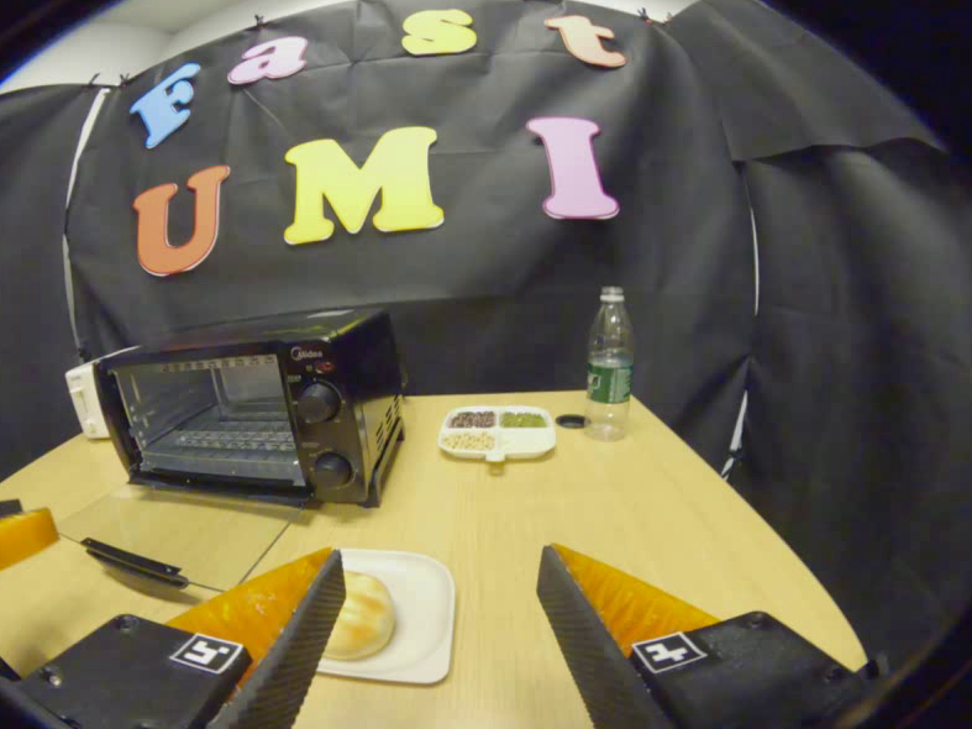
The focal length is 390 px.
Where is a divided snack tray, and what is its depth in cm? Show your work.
Pixel: (497, 434)
Edge pixels: (439, 434), (556, 434)
Apparent size = 556 - 439 = 117 px
True size ≈ 16.3 cm
Distance = focal length * true size / apparent size = 390 * 16.3 / 117 = 54.3 cm
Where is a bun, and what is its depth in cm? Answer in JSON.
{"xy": [362, 617], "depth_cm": 22.7}
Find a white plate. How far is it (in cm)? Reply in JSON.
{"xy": [418, 633], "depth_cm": 24.1}
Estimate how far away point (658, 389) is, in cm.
78.2
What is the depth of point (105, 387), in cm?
35.5
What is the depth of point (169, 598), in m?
0.254
